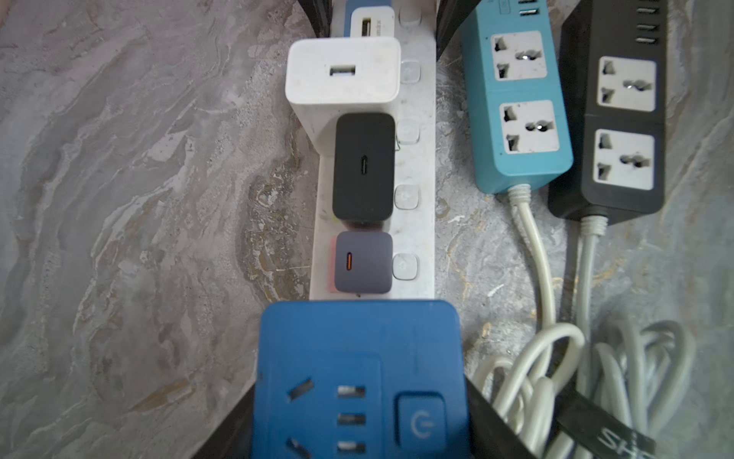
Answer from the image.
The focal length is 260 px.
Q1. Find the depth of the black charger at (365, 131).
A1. 4.7 inches.

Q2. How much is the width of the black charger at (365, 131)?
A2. 1.1 inches.

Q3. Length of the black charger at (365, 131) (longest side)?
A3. 2.0 inches.

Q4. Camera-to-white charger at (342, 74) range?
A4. 4.7 inches.

